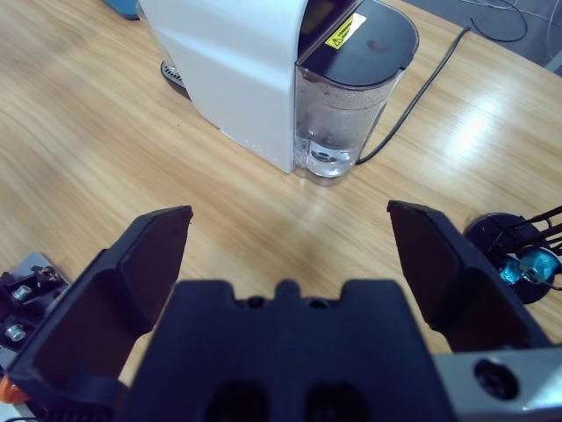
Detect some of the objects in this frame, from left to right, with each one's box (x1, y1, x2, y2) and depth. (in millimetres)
- white coffee machine: [139, 0, 418, 185]; 213 mm
- blue object: [499, 256, 522, 286]; 271 mm
- blue object: [520, 248, 562, 284]; 242 mm

